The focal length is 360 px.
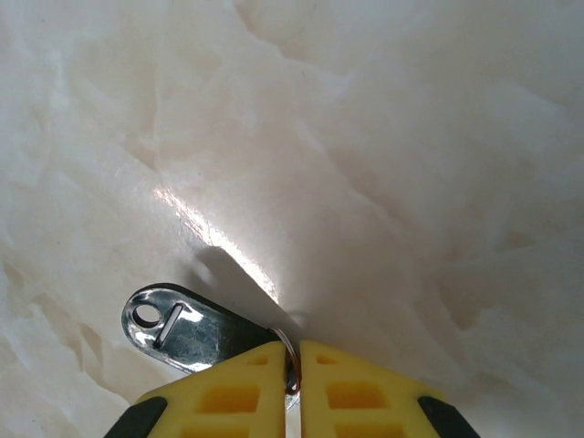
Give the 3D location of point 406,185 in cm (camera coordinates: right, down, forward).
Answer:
(2.4, -0.8, 7.7)

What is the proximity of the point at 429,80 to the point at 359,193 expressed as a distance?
0.027 meters

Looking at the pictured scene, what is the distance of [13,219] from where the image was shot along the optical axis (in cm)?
11.8

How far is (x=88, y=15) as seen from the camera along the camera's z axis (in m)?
0.089

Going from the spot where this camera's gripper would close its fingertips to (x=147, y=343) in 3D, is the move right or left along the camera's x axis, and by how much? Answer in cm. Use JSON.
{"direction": "left", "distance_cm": 3.9}

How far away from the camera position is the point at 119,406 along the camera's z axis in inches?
5.04

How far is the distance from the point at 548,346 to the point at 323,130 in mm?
68

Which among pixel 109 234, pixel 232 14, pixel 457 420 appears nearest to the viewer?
pixel 457 420

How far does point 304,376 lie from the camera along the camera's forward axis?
72 millimetres

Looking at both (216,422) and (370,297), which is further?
(370,297)

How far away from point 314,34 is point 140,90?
0.046 m

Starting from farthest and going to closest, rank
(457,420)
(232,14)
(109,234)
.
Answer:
(109,234) → (232,14) → (457,420)

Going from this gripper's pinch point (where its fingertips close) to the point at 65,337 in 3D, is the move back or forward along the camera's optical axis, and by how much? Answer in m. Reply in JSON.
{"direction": "forward", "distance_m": 0.033}

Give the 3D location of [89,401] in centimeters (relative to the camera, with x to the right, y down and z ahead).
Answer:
(-7.6, 6.7, 13.3)

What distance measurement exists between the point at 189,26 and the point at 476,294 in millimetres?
88

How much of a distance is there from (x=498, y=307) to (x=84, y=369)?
135 mm

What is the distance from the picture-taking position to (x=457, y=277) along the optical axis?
7.9 cm

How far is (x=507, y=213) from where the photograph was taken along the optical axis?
0.236ft

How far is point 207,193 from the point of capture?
92 millimetres

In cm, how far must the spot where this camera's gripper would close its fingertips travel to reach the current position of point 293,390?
0.9

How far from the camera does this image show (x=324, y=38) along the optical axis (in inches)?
2.90

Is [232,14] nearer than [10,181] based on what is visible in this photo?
Yes

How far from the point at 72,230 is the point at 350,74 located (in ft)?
0.311

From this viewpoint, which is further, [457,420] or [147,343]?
[147,343]

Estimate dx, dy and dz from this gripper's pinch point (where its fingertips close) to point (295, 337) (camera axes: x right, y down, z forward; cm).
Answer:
(0.0, -0.5, 0.3)

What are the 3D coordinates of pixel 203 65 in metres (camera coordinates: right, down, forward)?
(-0.021, -0.037, 0.083)

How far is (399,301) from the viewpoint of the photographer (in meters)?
0.084
